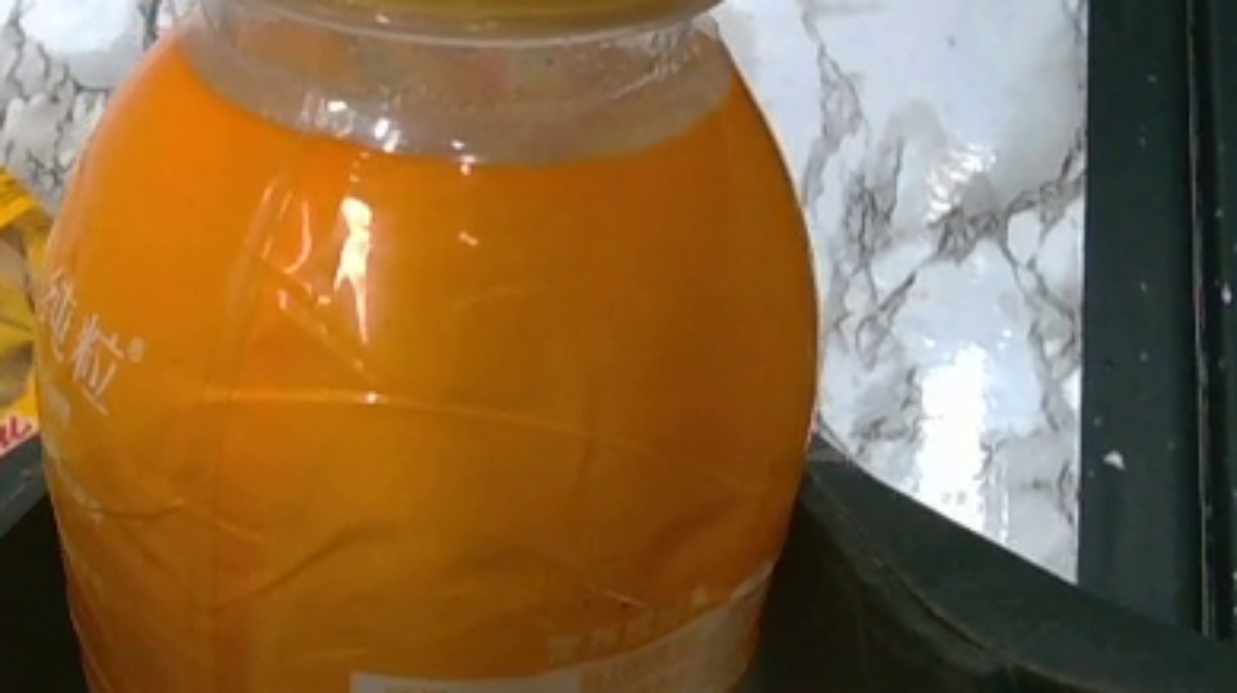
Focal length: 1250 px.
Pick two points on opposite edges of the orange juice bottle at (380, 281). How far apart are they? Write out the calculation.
Actual span ≈ 5.7 cm
Opposite edges: (39, 281), (812, 281)
Span in the image = 812 - 39 = 773 px
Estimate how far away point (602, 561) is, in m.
0.080
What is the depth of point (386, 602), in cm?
7.9
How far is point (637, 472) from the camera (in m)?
0.080
